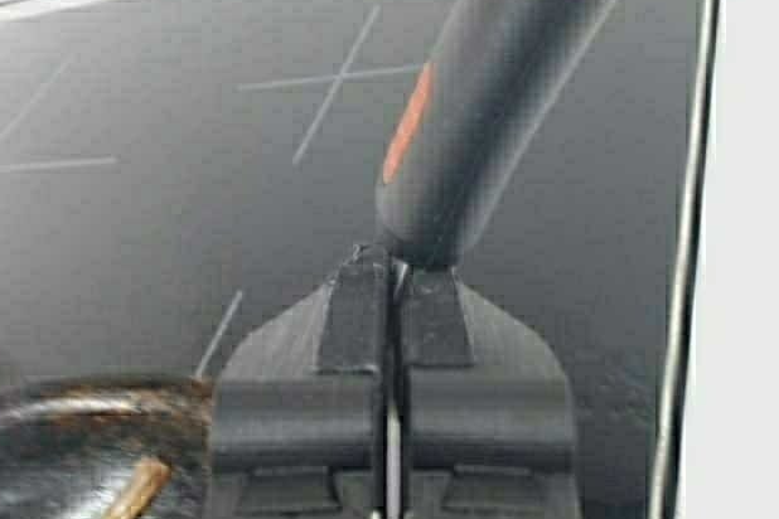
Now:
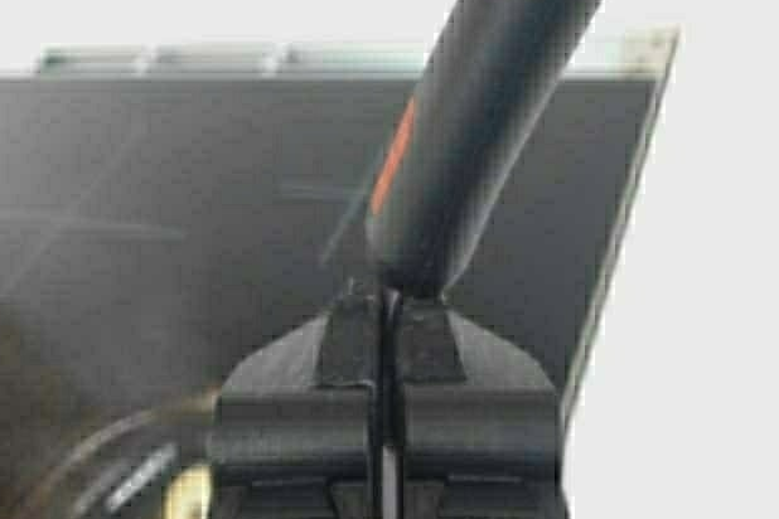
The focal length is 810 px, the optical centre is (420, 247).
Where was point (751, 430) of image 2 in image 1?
out of view
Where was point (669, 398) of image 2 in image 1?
out of view
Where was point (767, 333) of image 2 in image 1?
out of view
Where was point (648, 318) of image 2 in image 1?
out of view
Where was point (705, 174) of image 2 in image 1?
out of view
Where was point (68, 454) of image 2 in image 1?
out of view
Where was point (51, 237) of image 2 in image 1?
out of view
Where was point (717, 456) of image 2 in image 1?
out of view
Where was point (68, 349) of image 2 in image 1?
out of view
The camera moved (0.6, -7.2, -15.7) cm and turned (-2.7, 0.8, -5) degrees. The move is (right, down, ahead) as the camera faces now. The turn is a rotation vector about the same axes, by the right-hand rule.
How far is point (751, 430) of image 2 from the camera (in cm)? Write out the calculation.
In image 1: out of view, so can't triangulate
Depth ≈ 37.4 cm
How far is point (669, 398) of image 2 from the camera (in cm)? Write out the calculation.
In image 1: out of view, so can't triangulate
Depth ≈ 39.5 cm
